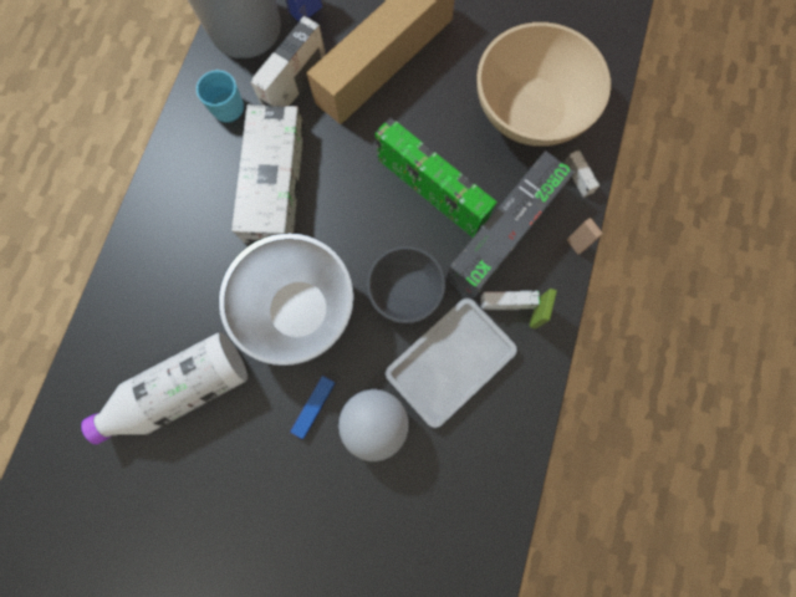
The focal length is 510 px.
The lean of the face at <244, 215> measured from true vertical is 90 deg.
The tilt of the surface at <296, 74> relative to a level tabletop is 90 deg.
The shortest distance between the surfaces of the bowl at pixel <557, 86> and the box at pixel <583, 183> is 19 mm.
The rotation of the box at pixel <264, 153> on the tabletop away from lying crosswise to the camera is 87 deg.
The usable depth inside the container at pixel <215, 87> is 40 mm.
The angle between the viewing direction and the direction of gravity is 12 deg.
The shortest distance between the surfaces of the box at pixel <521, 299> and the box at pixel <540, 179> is 6 mm.
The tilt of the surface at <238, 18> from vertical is 2 deg.
